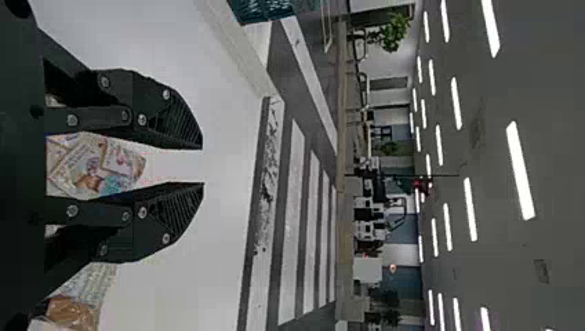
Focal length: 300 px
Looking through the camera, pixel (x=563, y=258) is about 291.6 cm away.
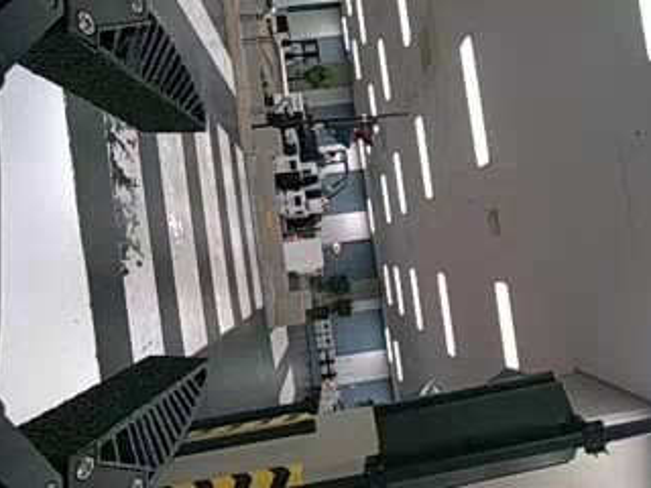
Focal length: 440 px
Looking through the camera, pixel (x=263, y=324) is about 622.9 cm away.
